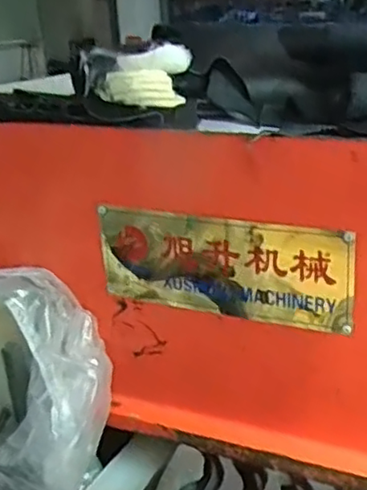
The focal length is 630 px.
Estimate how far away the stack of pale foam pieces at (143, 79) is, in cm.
65.1
